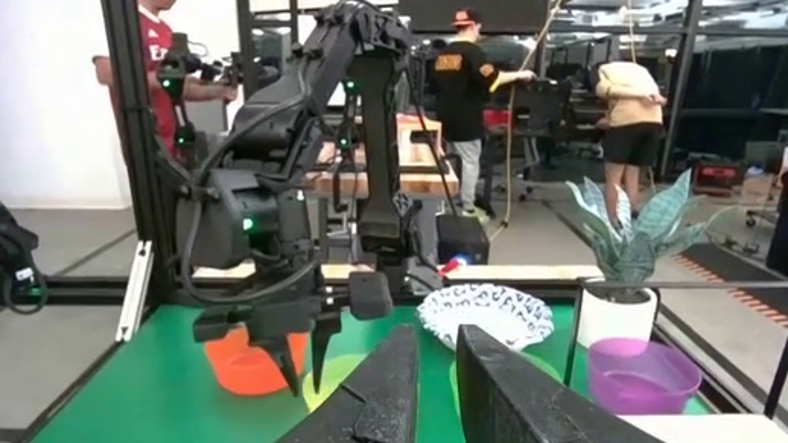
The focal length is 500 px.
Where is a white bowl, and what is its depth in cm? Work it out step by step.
Pixel: (490, 306)
Opposite edges: (419, 316), (551, 316)
Apparent size = 551 - 419 = 132 px
Actual size ≈ 16.4 cm
Distance = focal length × actual size / apparent size = 500 × 16.4 / 132 = 62.1 cm
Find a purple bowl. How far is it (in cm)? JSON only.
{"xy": [647, 378], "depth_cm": 56.3}
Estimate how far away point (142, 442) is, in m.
0.459
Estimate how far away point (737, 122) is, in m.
3.452
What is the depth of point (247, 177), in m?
0.393
